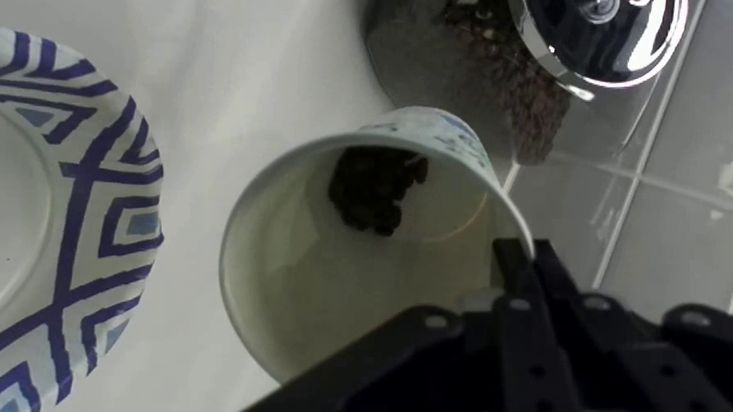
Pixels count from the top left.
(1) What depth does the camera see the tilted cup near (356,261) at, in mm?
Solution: 216 millimeters
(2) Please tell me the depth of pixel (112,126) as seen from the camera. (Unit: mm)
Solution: 225 millimeters
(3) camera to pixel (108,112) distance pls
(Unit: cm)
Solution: 21.9 centimeters
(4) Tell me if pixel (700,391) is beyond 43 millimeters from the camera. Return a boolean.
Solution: true
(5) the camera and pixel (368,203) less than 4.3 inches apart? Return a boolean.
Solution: false
